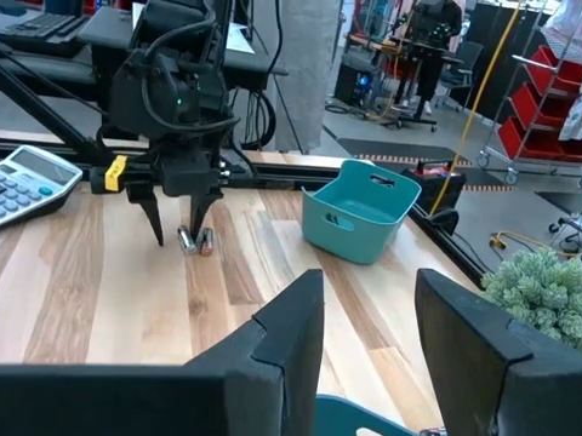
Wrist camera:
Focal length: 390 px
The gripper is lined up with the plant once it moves 7.8 in to the right and 5.5 in down.
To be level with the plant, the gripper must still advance 9.2 in.
